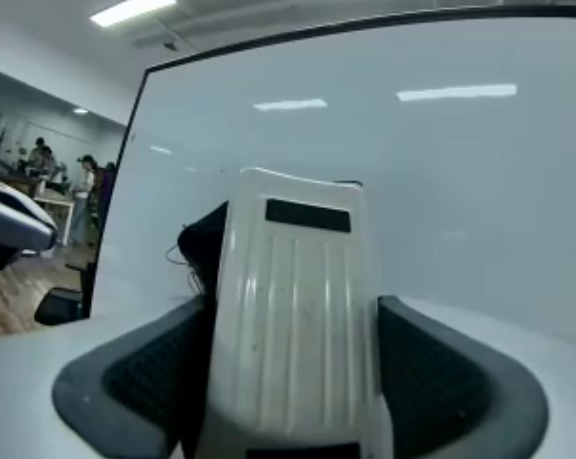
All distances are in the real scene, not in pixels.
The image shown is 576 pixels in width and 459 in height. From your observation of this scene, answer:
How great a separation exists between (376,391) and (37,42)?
6.039 metres

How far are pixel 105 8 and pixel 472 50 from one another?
10.915 ft

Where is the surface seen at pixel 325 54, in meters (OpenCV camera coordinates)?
(0.063, -0.286, 0.413)

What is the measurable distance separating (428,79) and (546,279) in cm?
28.7

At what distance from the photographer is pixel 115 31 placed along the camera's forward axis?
367.6 centimetres

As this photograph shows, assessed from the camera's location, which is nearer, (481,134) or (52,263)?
(481,134)

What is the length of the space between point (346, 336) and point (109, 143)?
6.800m

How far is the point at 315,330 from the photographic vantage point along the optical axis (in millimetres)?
86

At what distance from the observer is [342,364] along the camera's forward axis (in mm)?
85

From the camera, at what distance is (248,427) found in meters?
0.078

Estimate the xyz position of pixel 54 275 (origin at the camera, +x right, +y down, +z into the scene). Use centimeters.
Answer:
(-301.6, 73.8, 324.7)

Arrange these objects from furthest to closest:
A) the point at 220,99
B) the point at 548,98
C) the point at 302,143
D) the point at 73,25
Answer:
1. the point at 73,25
2. the point at 220,99
3. the point at 302,143
4. the point at 548,98

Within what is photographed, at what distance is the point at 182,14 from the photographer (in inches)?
125.37

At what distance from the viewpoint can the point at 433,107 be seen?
1.074ft

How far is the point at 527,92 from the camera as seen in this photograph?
0.265 m

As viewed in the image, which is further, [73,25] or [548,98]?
[73,25]

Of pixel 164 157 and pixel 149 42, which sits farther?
pixel 149 42

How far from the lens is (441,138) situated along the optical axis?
32.3 centimetres

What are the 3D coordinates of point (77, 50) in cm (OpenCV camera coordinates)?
(-377.6, -294.0, 372.7)

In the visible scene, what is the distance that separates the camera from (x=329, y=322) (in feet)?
0.285

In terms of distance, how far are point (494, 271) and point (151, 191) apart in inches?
25.65

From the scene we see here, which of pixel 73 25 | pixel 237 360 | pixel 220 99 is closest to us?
pixel 237 360

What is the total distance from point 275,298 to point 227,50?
623mm
